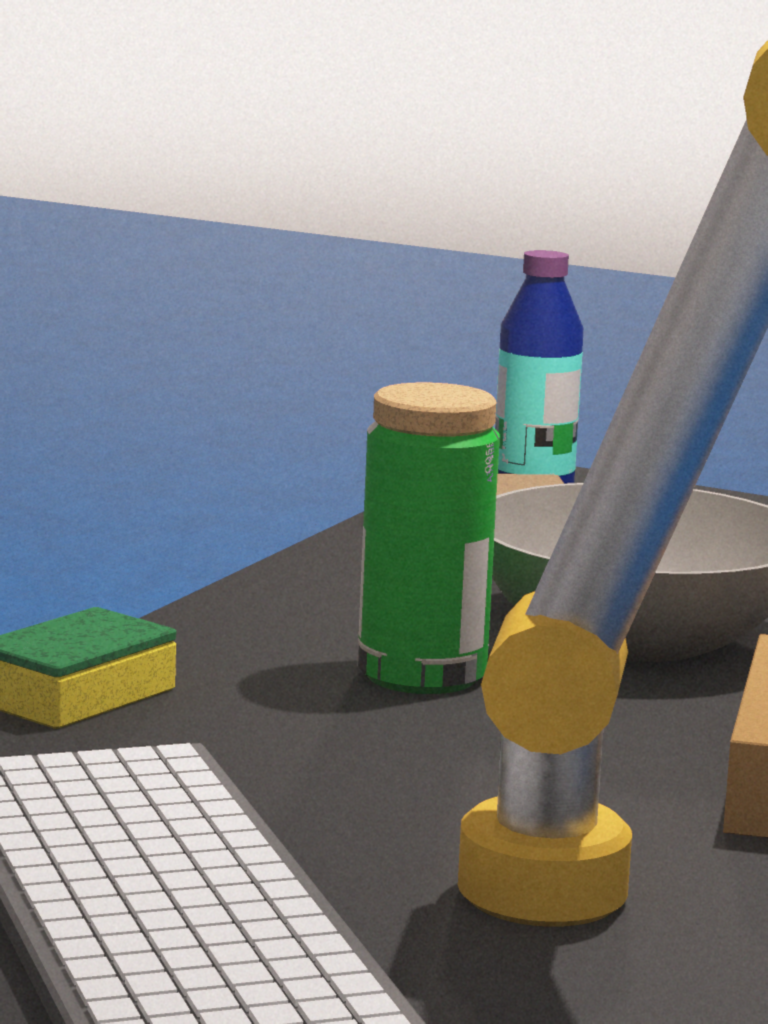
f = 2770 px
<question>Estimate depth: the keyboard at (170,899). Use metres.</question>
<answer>1.13</answer>
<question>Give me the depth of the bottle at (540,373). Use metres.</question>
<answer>1.83</answer>
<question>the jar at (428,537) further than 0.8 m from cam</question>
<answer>Yes.</answer>
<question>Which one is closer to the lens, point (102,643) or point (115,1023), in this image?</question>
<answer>point (115,1023)</answer>
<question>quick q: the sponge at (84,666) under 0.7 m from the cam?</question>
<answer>No.</answer>
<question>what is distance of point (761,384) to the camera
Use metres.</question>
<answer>5.32</answer>
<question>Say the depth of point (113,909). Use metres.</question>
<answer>1.11</answer>
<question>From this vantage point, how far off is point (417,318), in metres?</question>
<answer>5.82</answer>
